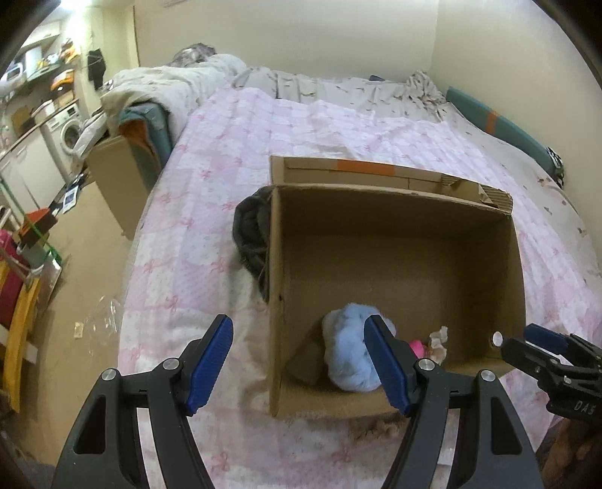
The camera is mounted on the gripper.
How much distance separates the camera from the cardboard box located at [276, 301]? 17.5cm
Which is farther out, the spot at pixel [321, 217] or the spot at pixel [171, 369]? the spot at pixel [321, 217]
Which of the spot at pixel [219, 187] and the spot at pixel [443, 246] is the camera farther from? the spot at pixel [219, 187]
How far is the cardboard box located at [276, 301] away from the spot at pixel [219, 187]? 30.6cm
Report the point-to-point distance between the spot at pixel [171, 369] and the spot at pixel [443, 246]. 33.4cm
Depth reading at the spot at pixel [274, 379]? 15.1cm
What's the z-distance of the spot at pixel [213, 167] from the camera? 41.1cm
